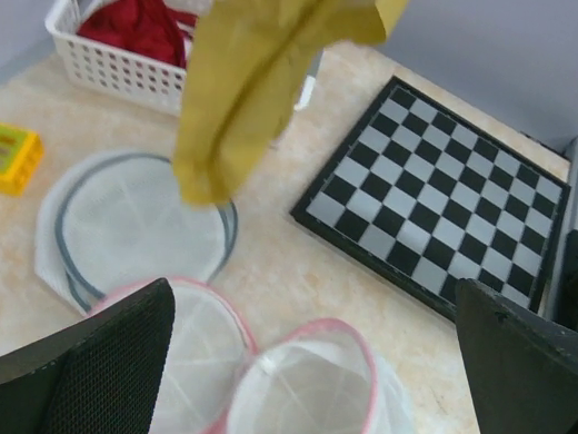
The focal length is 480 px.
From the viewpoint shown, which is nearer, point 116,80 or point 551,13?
point 116,80

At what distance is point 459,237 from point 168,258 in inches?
13.88

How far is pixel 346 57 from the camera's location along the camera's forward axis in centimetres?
75.8

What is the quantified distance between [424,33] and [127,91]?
493 mm

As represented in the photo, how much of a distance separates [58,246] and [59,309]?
0.06 metres

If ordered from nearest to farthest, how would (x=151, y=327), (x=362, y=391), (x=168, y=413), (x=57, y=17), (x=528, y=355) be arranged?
1. (x=528, y=355)
2. (x=151, y=327)
3. (x=168, y=413)
4. (x=362, y=391)
5. (x=57, y=17)

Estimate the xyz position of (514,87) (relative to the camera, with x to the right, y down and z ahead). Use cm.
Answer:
(37.9, -21.8, 79.0)

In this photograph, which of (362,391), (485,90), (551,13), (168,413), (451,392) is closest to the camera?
(168,413)

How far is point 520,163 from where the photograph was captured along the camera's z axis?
69.6 centimetres

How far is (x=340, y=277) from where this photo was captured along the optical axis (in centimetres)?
55.0

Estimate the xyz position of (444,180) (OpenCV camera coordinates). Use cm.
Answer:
(21.0, -4.9, 64.0)

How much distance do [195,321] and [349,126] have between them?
35.3cm

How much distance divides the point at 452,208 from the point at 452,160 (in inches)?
3.31

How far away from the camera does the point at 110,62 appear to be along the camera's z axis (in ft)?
1.82

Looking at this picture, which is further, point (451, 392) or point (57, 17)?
point (57, 17)

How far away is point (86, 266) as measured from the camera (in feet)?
1.47

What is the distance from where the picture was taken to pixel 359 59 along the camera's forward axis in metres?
0.76

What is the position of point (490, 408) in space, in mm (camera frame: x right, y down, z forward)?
(50, 47, 114)

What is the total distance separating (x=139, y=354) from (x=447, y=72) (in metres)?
0.82

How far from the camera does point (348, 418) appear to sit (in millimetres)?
467

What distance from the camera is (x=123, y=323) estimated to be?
11.1 cm

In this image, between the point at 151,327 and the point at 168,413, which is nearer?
the point at 151,327

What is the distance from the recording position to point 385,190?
0.61m
